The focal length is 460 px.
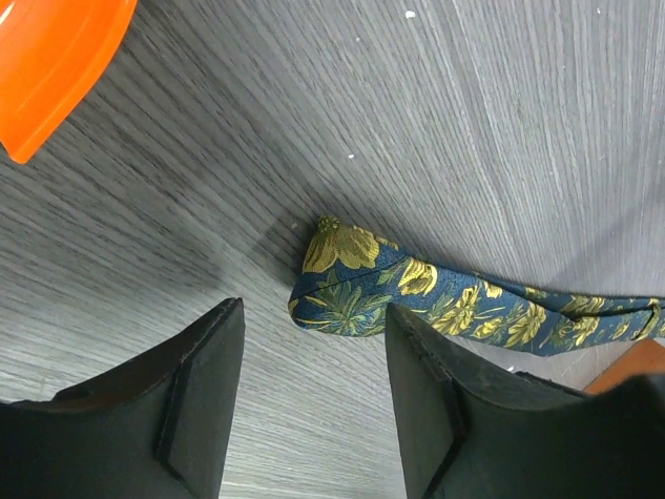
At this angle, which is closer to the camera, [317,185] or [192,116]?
[192,116]

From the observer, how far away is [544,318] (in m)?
0.301

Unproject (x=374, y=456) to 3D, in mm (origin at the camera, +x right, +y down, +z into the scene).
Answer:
(30, 148, 324)

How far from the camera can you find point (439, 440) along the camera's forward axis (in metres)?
0.081

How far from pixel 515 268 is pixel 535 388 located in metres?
0.205

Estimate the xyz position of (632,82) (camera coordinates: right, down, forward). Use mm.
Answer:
(143, -80, 219)

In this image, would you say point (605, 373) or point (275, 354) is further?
point (605, 373)

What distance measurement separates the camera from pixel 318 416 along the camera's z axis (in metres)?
0.244

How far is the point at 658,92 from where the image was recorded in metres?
0.238

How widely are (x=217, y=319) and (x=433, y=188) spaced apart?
0.106 m

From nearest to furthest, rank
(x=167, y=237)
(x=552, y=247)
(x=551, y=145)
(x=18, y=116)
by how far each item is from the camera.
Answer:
(x=18, y=116) → (x=167, y=237) → (x=551, y=145) → (x=552, y=247)

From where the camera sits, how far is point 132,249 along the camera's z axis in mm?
128

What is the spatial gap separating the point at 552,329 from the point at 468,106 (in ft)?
0.710

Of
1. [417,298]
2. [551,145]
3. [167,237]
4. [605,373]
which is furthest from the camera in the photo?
[605,373]

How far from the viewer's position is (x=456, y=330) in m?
0.239

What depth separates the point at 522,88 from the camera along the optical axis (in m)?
0.179

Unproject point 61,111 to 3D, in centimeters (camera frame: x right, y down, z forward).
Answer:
(-4.5, -2.3, 7.4)

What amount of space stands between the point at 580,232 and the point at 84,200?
28.1 centimetres

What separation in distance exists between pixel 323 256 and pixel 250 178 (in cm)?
3.4

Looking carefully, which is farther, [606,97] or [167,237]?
[606,97]

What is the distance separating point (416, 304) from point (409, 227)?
33 mm

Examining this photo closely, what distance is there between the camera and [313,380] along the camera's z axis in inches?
8.67

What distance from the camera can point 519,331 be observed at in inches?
11.23
